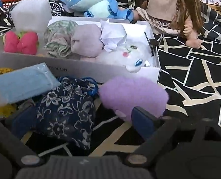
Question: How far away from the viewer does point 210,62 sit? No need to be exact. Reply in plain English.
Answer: It's roughly 33 centimetres from the lens.

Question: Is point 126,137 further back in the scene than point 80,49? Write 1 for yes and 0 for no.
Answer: 0

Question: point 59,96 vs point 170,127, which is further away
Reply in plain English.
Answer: Looks like point 59,96.

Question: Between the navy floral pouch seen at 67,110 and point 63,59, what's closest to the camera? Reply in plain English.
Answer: The navy floral pouch seen at 67,110, it seems.

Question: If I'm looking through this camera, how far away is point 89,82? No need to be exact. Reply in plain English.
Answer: About 22 centimetres.

